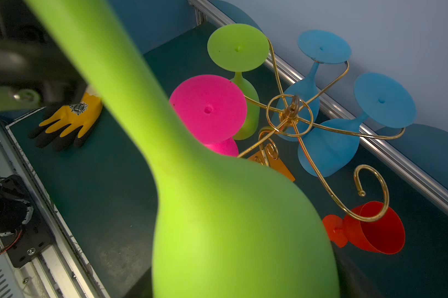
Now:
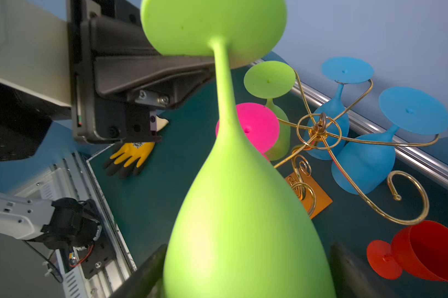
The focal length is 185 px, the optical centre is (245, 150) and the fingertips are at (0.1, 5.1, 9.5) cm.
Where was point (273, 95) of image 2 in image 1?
[243, 69]
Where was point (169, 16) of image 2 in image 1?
out of view
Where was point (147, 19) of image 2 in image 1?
out of view
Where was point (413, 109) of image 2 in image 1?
[385, 100]
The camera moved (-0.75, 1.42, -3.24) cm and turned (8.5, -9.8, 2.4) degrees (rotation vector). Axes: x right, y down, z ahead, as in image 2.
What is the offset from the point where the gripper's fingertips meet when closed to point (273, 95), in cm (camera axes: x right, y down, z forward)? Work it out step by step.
Match in image 1: (243, 69)
Lens distortion: small
Without the rotation = (243, 69) rotated by (-8.5, 9.8, -2.4) degrees = (272, 99)
Parallax in y = 99 - 95 = 4 px, too small to triangulate
Depth ~ 26.3 cm
Right of the camera ~ 3.9 cm
Down from the camera ~ -7.2 cm
From the fingertips = (right, down, depth) - fingertips = (3.9, -7.2, 26.3) - (0.1, 5.1, 9.5) = (3.8, -12.3, 16.8) cm
Between the fingers? no
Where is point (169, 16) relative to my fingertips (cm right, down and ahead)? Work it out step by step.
Match in image 1: out of view, so can't triangulate
Depth ~ 9.7 cm
Right of the camera ~ -4.0 cm
Down from the camera ~ -6.5 cm
From the fingertips = (right, down, depth) - fingertips = (-4.0, -6.5, 9.7) - (0.1, 5.1, 9.5) = (-4.1, -11.6, 0.2) cm
Between the fingers? no
